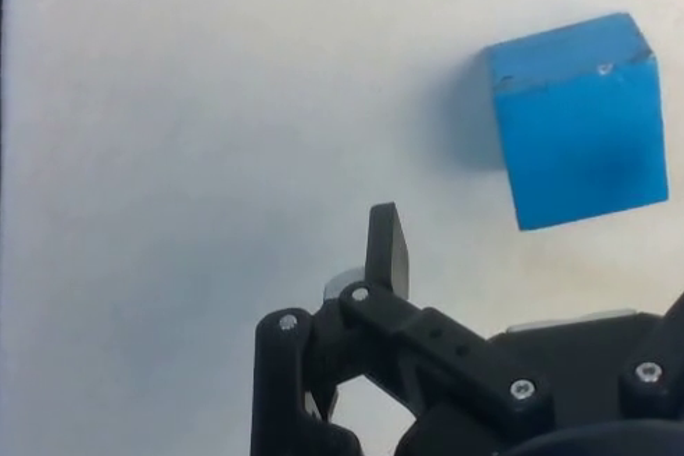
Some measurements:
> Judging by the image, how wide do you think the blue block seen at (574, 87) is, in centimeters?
4.9
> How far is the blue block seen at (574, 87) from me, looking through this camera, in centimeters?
25.6
